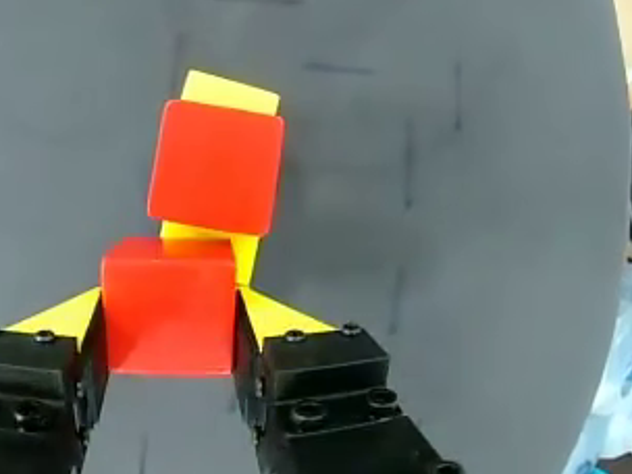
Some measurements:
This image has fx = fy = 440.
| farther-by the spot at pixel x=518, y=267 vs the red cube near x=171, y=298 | 16 centimetres. |
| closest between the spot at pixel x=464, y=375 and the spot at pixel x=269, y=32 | The spot at pixel x=269, y=32. |
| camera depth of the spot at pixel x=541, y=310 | 27 centimetres. |
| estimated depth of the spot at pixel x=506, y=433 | 28 centimetres. |
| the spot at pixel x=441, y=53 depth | 24 centimetres. |
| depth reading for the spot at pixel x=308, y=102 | 22 centimetres. |
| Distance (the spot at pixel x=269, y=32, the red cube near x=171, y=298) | 17 centimetres. |
